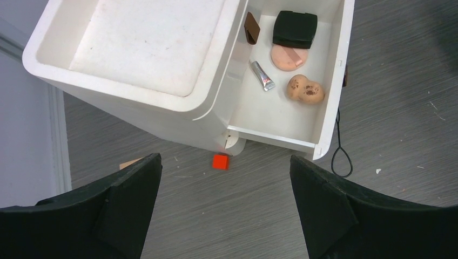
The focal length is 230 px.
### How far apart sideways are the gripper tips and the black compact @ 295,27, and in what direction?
10.8 centimetres right, approximately.

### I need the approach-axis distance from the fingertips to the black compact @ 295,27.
Around 28.3 centimetres forward.

